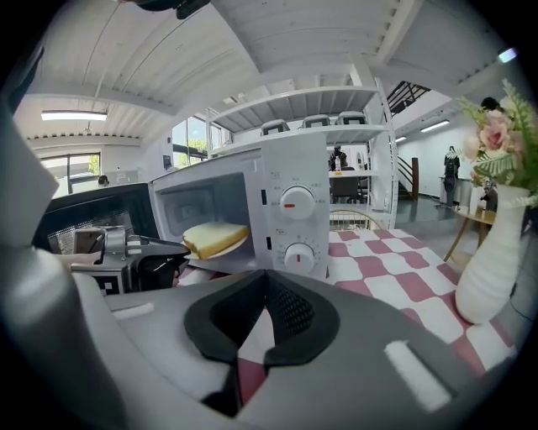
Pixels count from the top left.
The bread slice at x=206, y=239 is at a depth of 21cm.
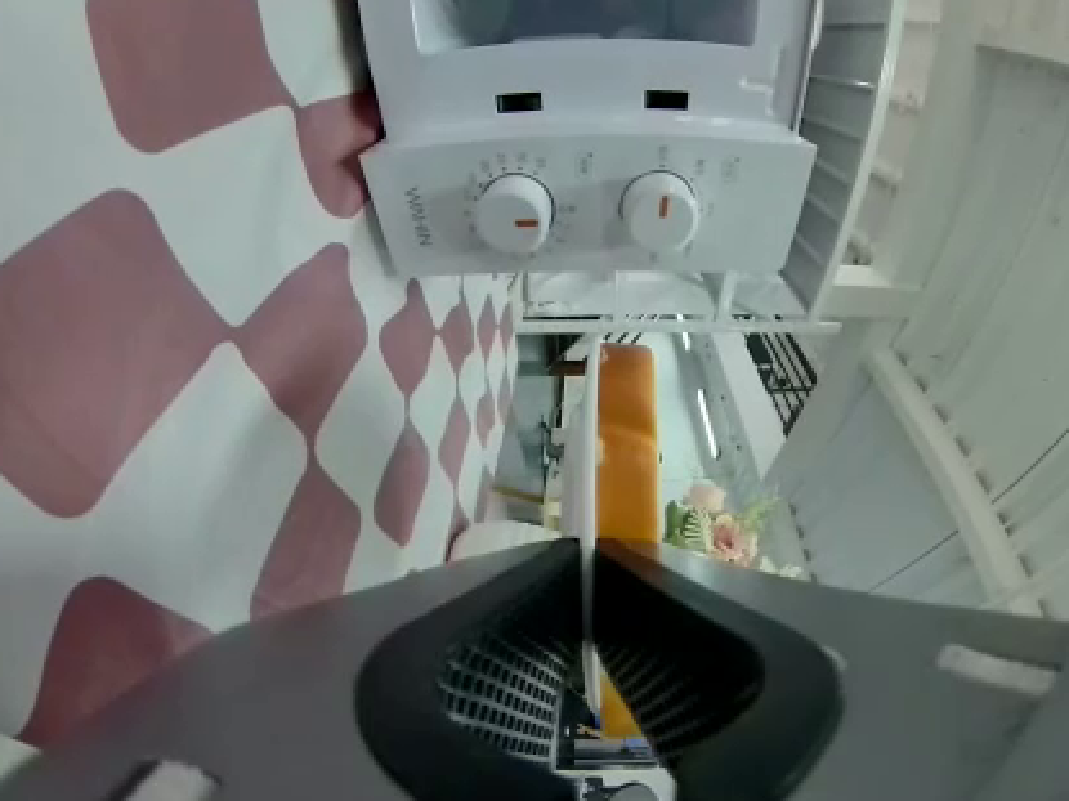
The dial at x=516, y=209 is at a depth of 18cm.
